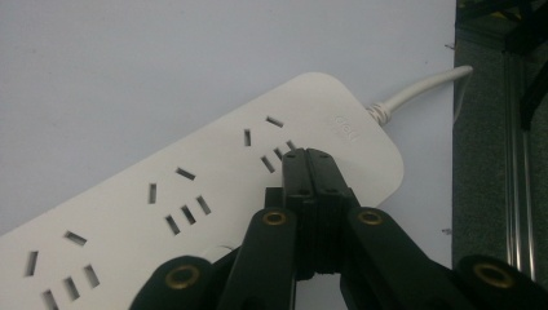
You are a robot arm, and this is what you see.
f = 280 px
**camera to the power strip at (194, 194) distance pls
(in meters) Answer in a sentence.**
From where the picture was taken, the power strip at (194, 194) is about 0.109 m away.

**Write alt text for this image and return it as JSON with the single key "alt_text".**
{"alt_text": "Black gripper jaws over a white multi-outlet power strip on a light tabletop"}

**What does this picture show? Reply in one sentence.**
A black two-fingered gripper is positioned over a white power strip lying on a pale surface, with its white cord running off to the upper right.

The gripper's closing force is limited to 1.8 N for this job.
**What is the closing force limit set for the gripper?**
1.8 N

